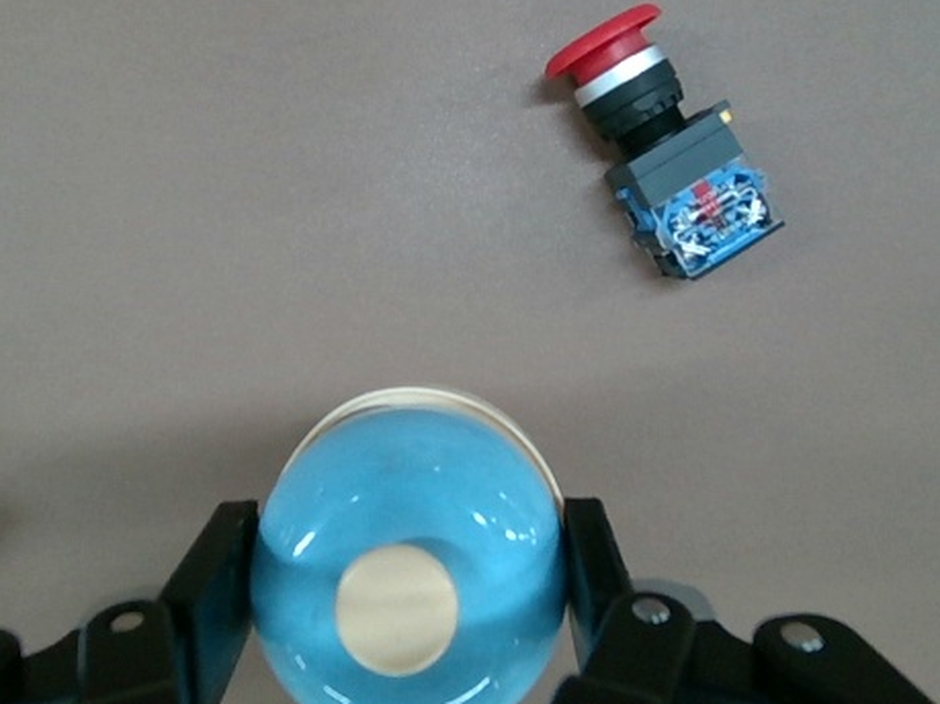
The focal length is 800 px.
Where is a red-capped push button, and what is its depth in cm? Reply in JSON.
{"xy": [609, 44], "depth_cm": 22.3}
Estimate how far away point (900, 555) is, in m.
0.255
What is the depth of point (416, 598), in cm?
13.1
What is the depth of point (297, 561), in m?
0.137
